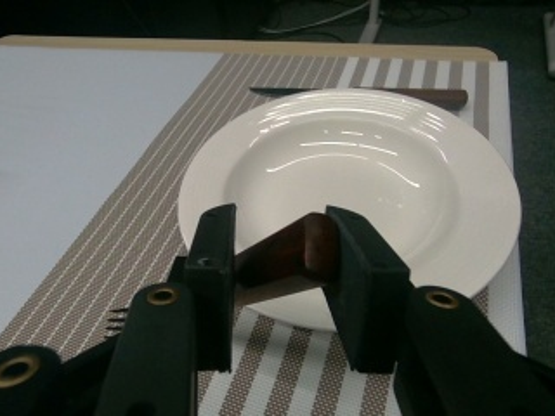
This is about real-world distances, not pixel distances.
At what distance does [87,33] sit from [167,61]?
1.318 meters

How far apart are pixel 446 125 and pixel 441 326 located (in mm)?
249

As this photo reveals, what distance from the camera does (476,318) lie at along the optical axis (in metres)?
0.067

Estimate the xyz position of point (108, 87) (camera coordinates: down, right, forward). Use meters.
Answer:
(-0.147, -0.205, 0.439)

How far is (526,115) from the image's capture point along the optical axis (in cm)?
143.5

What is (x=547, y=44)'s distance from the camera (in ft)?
5.521

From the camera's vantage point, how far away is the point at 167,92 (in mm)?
416

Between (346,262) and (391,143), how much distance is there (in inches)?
9.10

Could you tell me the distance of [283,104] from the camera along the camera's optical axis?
314 millimetres

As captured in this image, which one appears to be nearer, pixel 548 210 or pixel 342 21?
pixel 548 210

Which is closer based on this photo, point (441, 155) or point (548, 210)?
point (441, 155)

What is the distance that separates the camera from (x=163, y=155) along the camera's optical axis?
34.3 cm

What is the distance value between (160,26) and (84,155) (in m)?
1.469

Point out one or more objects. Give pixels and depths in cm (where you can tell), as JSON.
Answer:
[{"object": "fork", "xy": [283, 255]}, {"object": "tines", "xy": [118, 321]}, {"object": "plate", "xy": [394, 174], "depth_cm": 28.9}]

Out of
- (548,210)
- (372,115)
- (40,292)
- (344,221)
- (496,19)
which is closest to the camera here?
(344,221)

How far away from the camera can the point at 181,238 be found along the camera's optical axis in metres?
0.276

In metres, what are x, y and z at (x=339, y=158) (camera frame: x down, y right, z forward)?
(-0.039, 0.048, 0.306)

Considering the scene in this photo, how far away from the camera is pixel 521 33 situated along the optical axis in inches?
71.51
